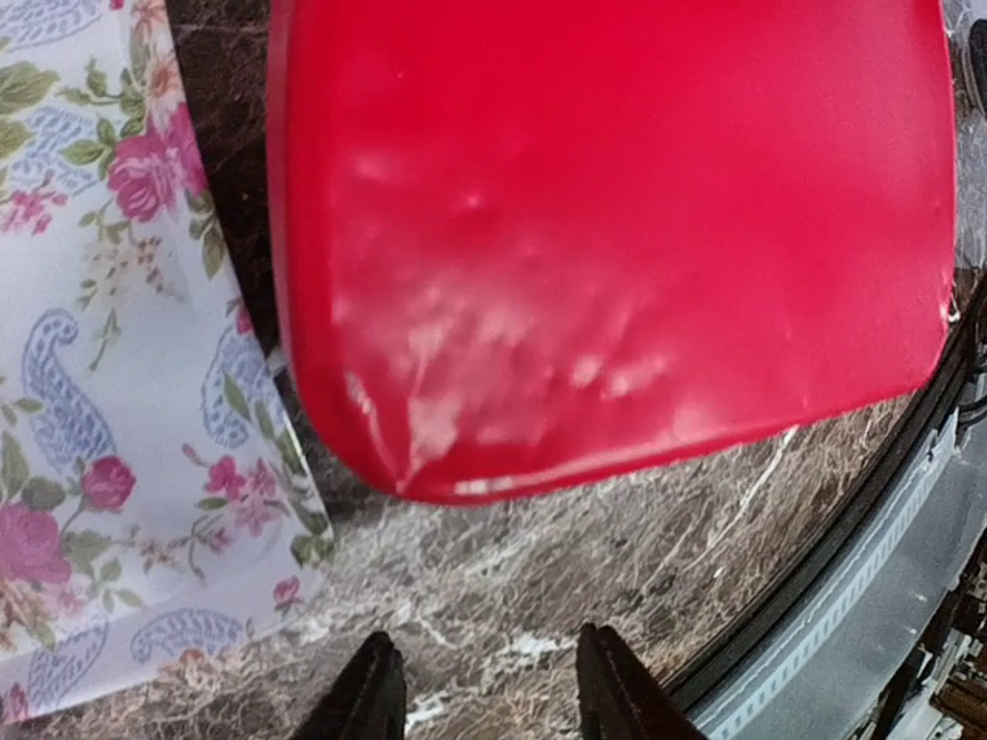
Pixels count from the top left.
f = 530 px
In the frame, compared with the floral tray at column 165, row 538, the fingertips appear lower.
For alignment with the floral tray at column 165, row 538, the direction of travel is left.
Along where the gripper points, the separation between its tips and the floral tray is 15 millimetres.
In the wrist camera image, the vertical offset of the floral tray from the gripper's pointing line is 10 millimetres up.
